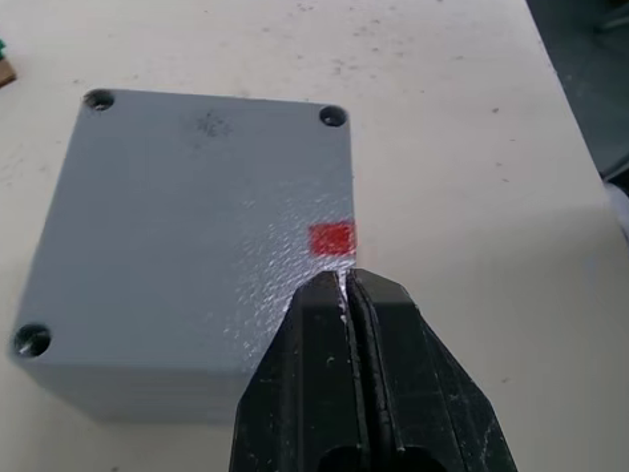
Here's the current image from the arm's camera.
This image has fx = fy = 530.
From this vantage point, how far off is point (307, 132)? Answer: 13.5 cm, roughly.
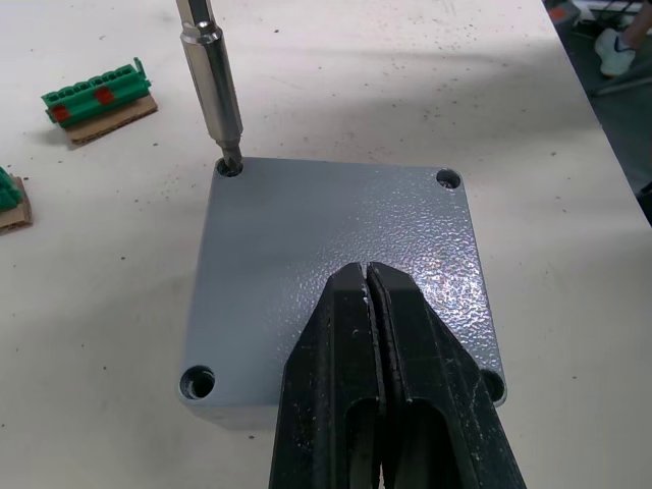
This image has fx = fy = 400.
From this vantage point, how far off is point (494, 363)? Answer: 9.0 cm, roughly.
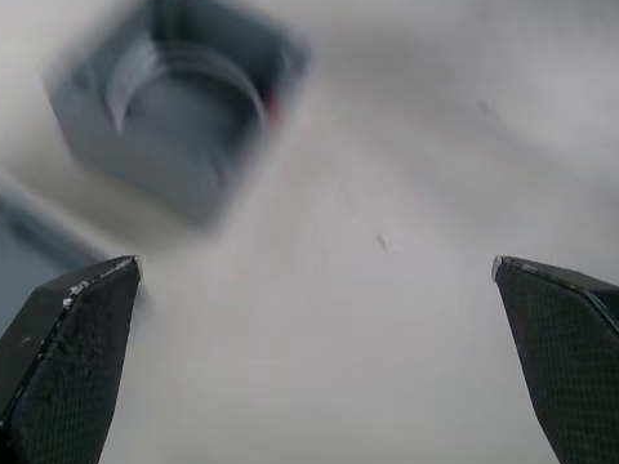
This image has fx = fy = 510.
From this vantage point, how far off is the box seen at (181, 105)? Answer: 21.9 cm, roughly.
